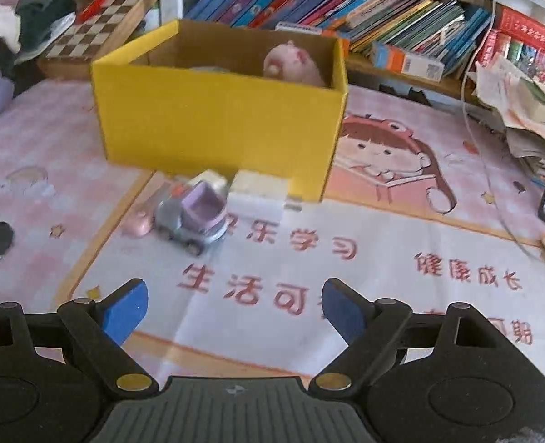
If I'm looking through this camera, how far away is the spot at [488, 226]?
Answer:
13.7 in
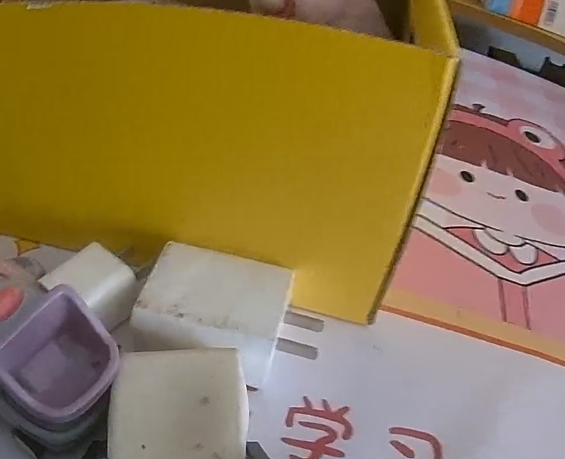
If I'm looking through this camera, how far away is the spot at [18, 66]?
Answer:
6.3 in
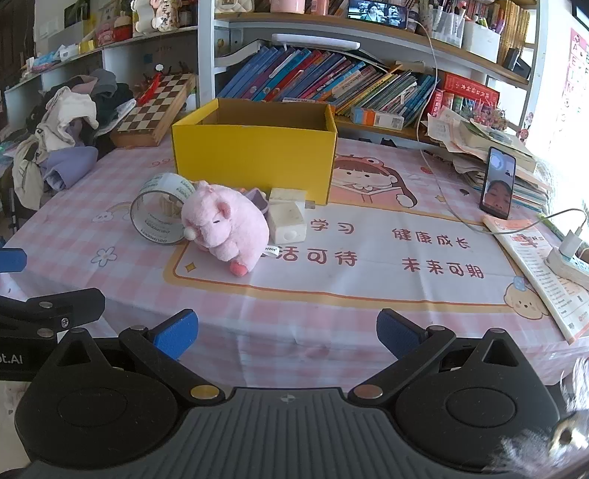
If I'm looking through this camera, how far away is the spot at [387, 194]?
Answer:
18.7 in
